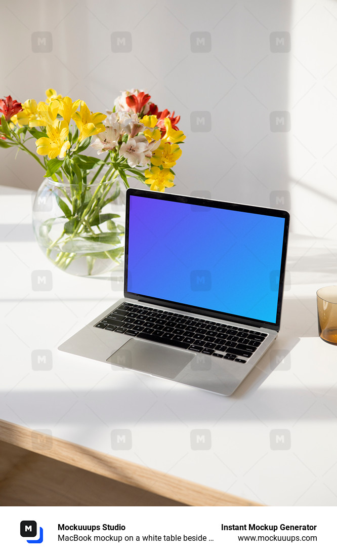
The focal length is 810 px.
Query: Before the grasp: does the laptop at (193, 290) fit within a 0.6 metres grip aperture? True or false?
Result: True.
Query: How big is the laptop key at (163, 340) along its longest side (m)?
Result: Estimated 0.10 metres.
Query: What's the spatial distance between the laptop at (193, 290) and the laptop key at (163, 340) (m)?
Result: Close to 0.11 metres.
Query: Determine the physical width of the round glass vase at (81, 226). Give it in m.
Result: Approximately 0.18 metres.
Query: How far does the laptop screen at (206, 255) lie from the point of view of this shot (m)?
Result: 1.30 metres.
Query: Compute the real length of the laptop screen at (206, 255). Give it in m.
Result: around 0.25 metres
